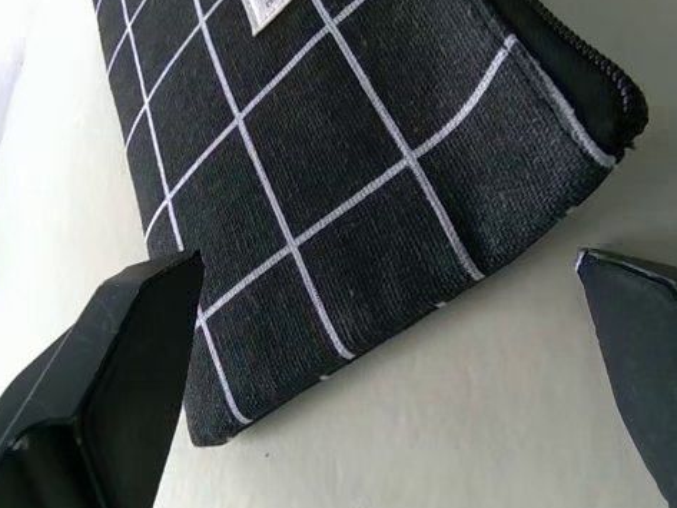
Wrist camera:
In camera coordinates, pixel (274, 62) has a depth of 144mm.
The picture puts pixel (328, 150) at a depth of 129mm.
Looking at pixel (153, 89) and pixel (171, 372), what sits nearer the lens is pixel (171, 372).
From the viewpoint, pixel (66, 269) is farther than pixel (57, 434) by approximately 170mm.
The z-distance from the camera to pixel (581, 67) is 90mm.
